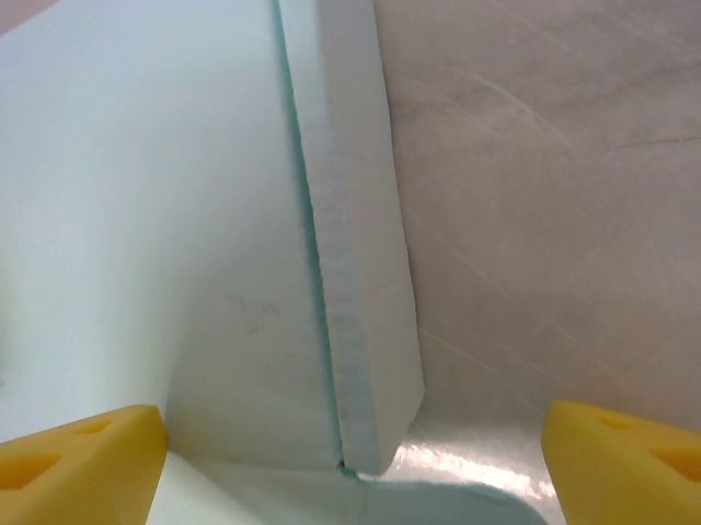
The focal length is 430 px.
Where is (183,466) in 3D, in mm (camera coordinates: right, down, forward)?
(-38, 48, 101)

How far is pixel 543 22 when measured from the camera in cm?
9.1

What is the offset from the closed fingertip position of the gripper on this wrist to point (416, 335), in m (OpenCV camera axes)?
(0.016, -0.017, 0.015)

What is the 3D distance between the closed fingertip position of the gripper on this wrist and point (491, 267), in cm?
4.8

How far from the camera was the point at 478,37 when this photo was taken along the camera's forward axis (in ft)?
0.316

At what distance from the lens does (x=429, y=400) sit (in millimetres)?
111

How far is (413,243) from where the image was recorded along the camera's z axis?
10.8cm

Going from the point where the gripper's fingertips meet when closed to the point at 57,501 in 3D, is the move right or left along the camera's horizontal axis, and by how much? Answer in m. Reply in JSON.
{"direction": "left", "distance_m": 0.043}

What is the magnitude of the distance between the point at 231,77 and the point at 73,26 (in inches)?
1.81

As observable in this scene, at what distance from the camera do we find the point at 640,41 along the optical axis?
84mm

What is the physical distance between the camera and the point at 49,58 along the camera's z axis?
0.100 meters

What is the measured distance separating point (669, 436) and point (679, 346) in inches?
0.95

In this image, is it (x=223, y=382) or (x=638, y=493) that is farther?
(x=223, y=382)

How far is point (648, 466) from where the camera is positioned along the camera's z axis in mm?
63

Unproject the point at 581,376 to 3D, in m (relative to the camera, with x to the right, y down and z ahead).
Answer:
(0.053, 0.025, 0.096)

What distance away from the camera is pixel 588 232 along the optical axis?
0.301 feet

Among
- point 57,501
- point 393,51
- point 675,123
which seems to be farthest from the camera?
point 393,51

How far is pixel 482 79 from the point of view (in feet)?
0.318

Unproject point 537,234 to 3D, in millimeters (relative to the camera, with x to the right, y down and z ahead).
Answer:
(43, -7, 96)

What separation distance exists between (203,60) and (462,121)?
58 mm

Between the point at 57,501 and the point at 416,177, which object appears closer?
the point at 57,501

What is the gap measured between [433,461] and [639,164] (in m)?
0.085

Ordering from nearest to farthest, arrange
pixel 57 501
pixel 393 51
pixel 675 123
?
1. pixel 57 501
2. pixel 675 123
3. pixel 393 51

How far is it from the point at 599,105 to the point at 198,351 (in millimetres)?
98

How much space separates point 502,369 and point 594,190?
4.5 cm

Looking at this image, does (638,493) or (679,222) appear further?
(679,222)

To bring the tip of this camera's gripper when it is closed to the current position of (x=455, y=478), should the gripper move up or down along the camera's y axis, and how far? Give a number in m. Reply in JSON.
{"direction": "down", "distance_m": 0.021}
